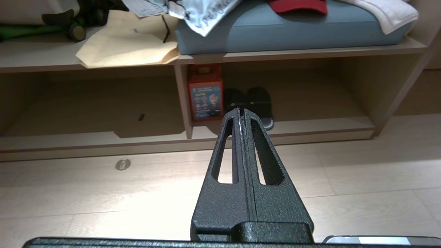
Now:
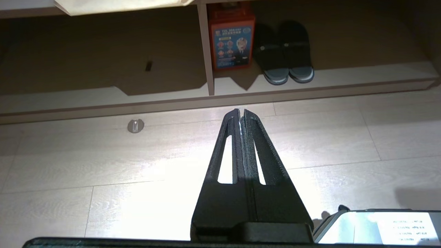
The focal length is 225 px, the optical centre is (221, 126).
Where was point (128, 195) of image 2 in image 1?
[105, 222]
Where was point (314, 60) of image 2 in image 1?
[274, 114]
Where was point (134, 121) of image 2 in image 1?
[122, 161]
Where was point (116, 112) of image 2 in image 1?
[108, 152]
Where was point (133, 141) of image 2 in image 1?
[119, 176]
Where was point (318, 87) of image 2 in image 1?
[277, 134]
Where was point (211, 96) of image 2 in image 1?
[188, 140]
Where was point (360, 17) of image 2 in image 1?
[311, 86]
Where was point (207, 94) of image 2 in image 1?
[186, 138]
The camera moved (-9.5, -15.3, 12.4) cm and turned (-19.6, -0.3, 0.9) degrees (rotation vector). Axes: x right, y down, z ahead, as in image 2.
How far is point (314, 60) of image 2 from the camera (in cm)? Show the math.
In image 1: (274, 114)
Lens distortion: small
With the camera's turn undone = (274, 114) rotated by (19.6, 0.3, -0.9) degrees = (279, 31)
Shift in x = 279 − 314 = -35 px
Pixels from centre = 279 − 221 = 58 px
Depth = (focal length × move right − pixels from centre × move ahead) / shift = (225 × (-9.5) − 58 × 12.4) / (-35) = (-2137.5 − 719.2) / (-35) = -2856.7 / (-35) = 81.6 cm
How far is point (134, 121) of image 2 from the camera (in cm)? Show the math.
In image 1: (122, 161)
Lens distortion: small
With the camera's turn undone = (122, 161) rotated by (19.6, 0.3, -0.9) degrees = (123, 85)
Shift in y = 85 − 121 = -36 px
Pixels from centre = 85 − 126 = -41 px
Depth = (focal length × move down − pixels from centre × move ahead) / shift = (225 × (-15.3) − (-41) × 12.4) / (-36) = (-3442.5 − (-508.4)) / (-36) = -2934.1 / (-36) = 81.5 cm
